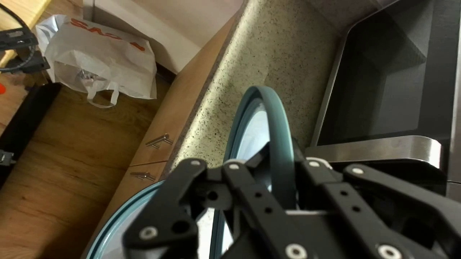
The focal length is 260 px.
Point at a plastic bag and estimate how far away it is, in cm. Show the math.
Position in the image: (101, 58)
Opposite edges: (86, 92), (106, 27)
Size in pixels = sqrt((106 - 86)^2 + (92 - 27)^2) = 68 px
Actual size: about 25.5 cm
Depth = focal length * actual size / size in pixels = 260 * 25.5 / 68 = 97.5 cm
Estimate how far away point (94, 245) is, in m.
0.336
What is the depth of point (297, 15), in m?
0.597
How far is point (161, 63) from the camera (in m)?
1.149
